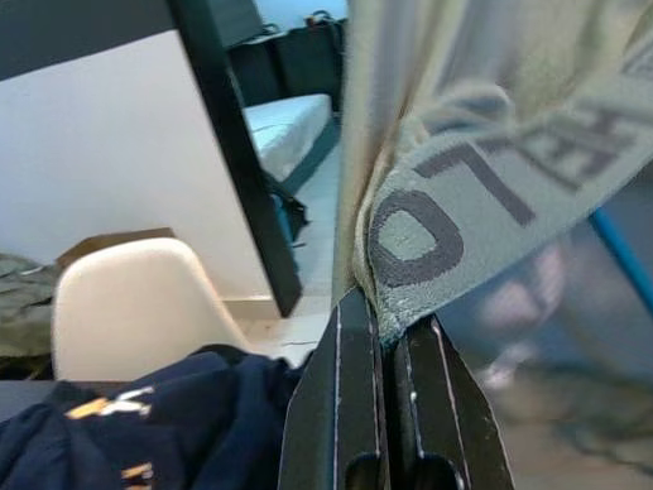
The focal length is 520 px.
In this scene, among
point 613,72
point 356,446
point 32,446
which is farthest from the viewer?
point 32,446

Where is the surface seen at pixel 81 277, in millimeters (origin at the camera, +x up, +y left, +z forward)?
(-47, 362, 771)

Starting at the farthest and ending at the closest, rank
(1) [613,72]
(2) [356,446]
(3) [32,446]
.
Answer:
(3) [32,446], (1) [613,72], (2) [356,446]

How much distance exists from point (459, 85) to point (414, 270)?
2.44 inches

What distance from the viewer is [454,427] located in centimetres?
6.9

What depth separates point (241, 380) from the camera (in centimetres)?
45.2

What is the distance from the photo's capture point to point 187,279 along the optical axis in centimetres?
75.4

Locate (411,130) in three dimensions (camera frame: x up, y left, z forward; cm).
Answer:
(2.9, -2.1, 12.7)

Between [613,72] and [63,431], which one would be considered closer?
[613,72]

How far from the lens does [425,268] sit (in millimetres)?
93

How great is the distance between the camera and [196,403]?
1.373 ft

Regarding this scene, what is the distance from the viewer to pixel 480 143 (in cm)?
12.1

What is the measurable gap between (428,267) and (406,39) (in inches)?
2.66

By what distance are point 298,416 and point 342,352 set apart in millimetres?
11

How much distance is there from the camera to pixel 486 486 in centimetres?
6.3

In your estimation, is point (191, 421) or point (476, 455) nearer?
point (476, 455)

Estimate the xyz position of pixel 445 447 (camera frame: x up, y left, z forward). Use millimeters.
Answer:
(-26, -15, 66)

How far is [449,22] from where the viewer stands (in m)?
0.129

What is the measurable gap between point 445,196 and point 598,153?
37 mm

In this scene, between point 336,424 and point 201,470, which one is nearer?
point 336,424

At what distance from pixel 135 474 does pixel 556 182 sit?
1.228 ft

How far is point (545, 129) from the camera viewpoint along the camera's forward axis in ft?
0.400

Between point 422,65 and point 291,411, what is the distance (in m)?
0.094
